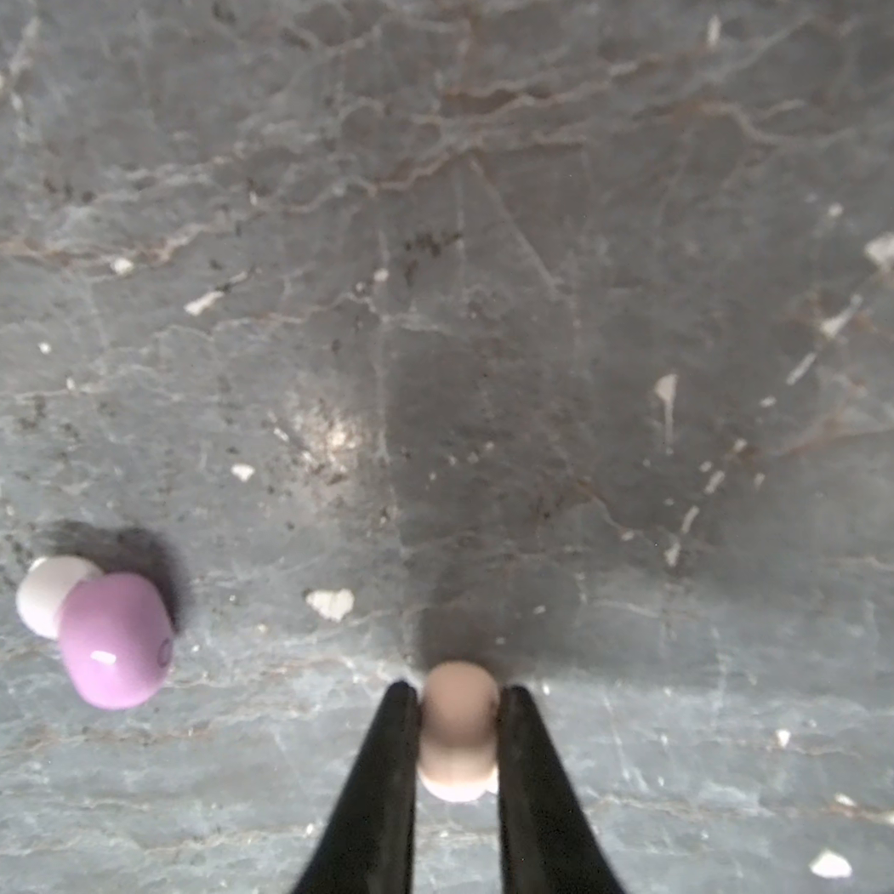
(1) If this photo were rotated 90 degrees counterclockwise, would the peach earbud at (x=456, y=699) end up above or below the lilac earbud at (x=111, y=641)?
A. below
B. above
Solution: B. above
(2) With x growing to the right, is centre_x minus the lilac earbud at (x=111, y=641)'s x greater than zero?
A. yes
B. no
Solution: A. yes
